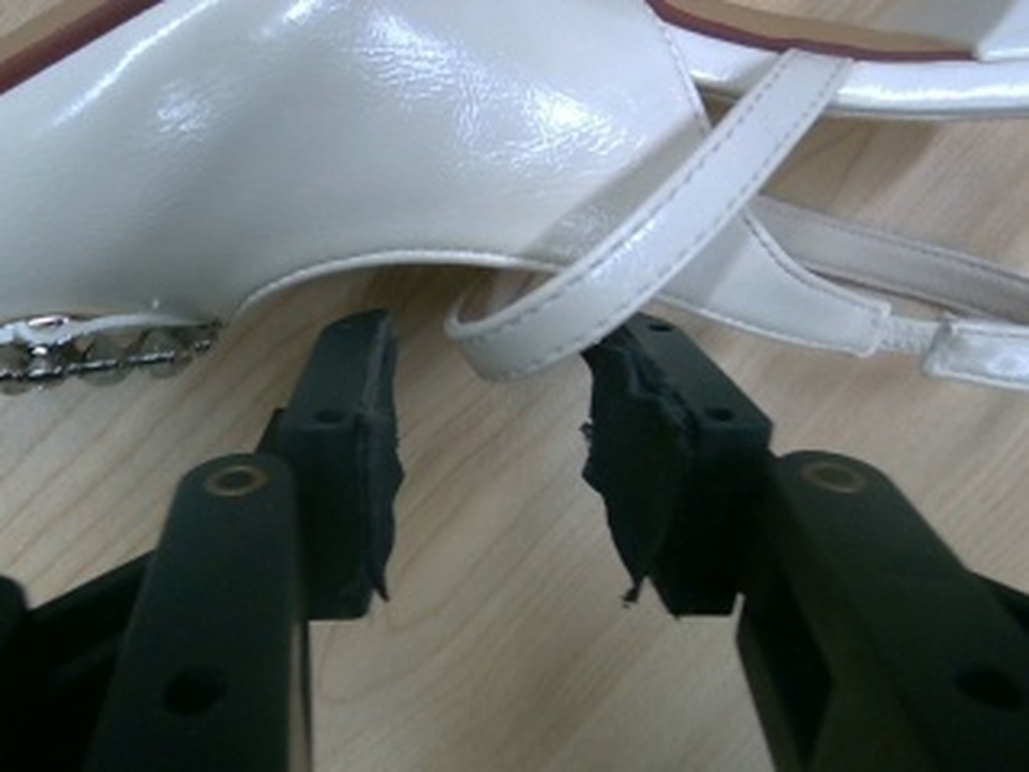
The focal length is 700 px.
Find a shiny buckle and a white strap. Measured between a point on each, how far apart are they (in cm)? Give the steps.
Shiny buckle: pixel (65, 349), depth ~ 9.6 cm
White strap: pixel (667, 207), depth ~ 8.5 cm
Offset across the image ~ 8.1 cm
Depth offset = 9.6 - 8.5 = 1.1 cm
Distance = sqrt(offset across the image**2 + depth offset**2) = sqrt(8.1**2 + 1.1**2) = 8.2 cm
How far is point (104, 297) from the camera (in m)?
0.10
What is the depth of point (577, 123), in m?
0.09
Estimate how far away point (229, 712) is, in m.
0.05
